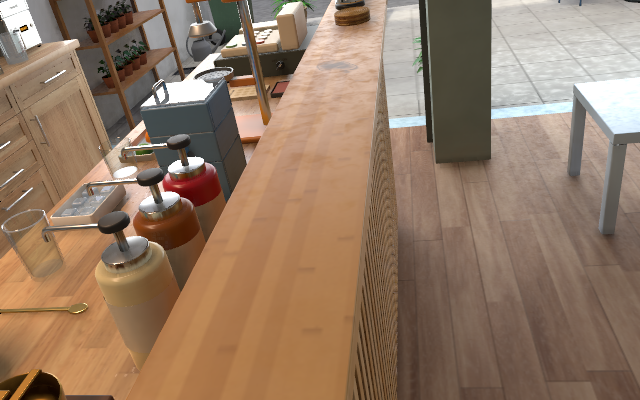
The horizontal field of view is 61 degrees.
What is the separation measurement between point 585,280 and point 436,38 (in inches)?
53.11

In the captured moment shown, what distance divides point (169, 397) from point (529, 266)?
6.664 ft

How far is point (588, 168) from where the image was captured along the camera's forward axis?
2.768 m

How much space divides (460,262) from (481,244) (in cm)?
15.6

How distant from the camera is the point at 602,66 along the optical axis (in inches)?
155.30

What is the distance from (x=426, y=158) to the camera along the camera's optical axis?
123.38 inches

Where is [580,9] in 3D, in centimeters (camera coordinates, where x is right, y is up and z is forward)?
(256.0, 187.2, 533.3)

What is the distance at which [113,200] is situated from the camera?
1186 mm

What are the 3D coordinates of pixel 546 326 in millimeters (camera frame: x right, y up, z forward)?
(796, -445, 1907)

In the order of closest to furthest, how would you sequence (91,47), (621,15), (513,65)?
(91,47) < (513,65) < (621,15)

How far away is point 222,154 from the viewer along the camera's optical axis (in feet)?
3.616

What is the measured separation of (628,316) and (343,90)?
1526 millimetres

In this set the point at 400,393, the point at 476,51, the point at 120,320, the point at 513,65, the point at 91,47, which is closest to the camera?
the point at 120,320

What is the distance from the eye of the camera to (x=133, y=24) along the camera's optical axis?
4.416 meters

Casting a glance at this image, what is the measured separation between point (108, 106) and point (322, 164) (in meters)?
4.175

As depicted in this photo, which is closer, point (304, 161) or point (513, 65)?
point (304, 161)

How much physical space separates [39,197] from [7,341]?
6.901 ft

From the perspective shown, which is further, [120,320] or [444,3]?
[444,3]

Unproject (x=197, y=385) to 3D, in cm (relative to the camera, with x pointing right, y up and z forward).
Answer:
(-9.3, -14.1, 41.2)

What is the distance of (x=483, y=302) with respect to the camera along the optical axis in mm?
2057

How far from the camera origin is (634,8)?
507.9 centimetres

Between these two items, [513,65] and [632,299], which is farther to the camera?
[513,65]

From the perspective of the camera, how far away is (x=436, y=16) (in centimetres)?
264.8
